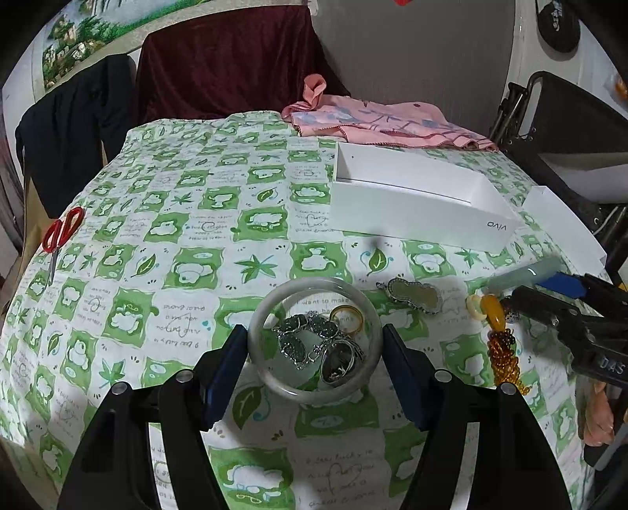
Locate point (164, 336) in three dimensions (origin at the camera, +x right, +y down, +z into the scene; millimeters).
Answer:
(-97, 45, 128)

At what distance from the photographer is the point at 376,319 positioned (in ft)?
0.389

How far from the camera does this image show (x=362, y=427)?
0.341 ft

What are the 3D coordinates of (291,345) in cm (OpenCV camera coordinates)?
(-1.3, 4.4, 13.0)

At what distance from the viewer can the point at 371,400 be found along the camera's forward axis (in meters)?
0.114

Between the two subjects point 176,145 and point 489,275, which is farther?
point 176,145

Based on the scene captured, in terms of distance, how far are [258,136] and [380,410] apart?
1.310ft

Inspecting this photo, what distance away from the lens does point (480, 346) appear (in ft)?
0.440

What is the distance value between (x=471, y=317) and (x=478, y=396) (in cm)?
10.4

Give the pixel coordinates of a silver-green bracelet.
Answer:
(309, 334)

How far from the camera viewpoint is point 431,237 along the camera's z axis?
0.641ft

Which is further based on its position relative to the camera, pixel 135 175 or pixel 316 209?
pixel 135 175

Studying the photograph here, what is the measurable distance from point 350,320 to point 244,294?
0.232 ft

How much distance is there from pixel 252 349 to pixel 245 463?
0.062m

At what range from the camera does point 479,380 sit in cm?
11.8

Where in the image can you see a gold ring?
(345, 318)

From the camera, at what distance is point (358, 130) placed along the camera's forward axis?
13.23 inches

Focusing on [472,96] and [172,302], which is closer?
[172,302]

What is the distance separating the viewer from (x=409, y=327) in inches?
5.72
